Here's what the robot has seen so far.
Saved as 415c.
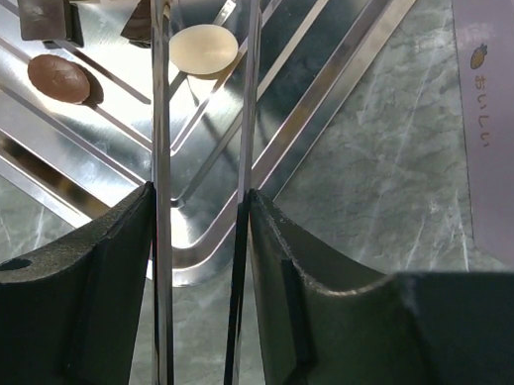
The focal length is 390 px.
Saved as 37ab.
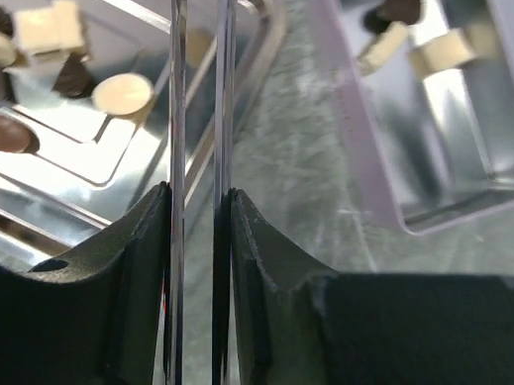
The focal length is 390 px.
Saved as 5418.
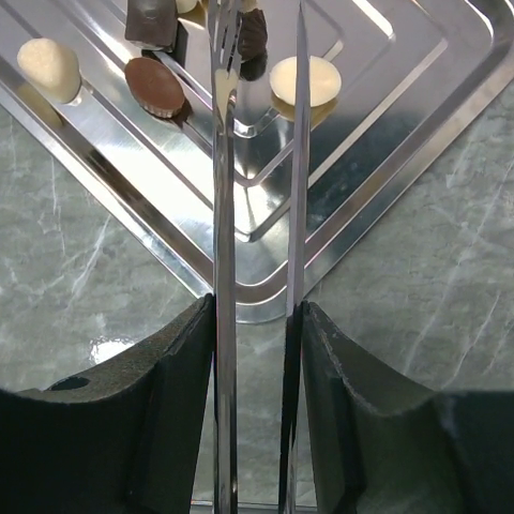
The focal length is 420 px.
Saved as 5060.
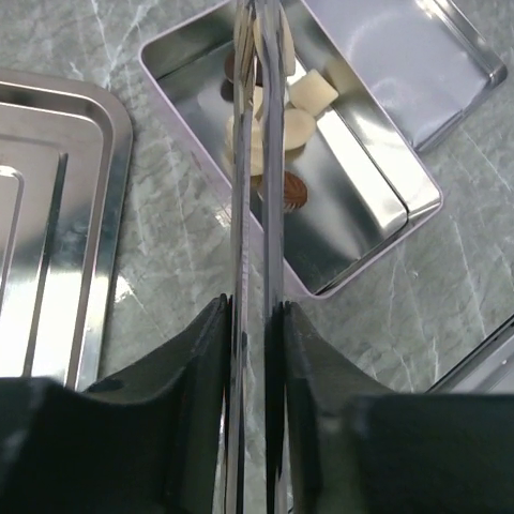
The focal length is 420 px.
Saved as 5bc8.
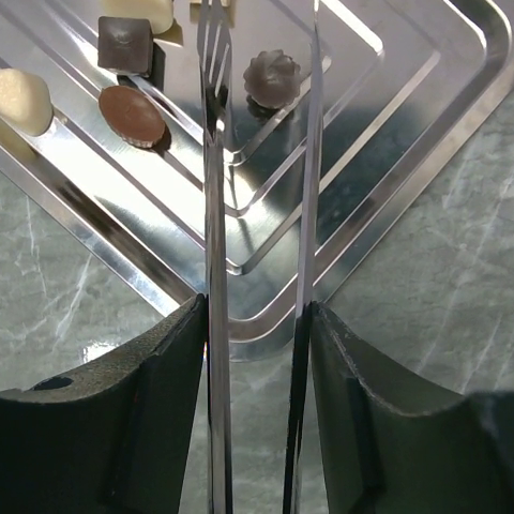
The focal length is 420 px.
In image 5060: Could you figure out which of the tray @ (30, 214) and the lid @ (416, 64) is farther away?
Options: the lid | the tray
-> the lid
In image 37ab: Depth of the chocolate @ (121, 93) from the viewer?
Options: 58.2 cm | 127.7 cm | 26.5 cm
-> 26.5 cm
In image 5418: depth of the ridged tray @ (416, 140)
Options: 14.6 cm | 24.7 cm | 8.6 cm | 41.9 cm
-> 24.7 cm
